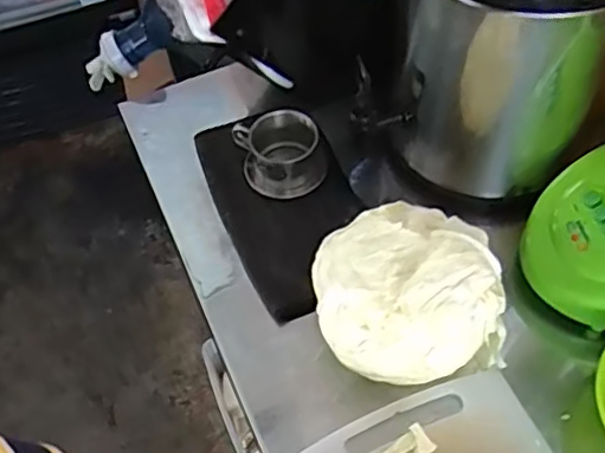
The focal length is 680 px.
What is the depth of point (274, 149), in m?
0.716
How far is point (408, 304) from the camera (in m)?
0.572
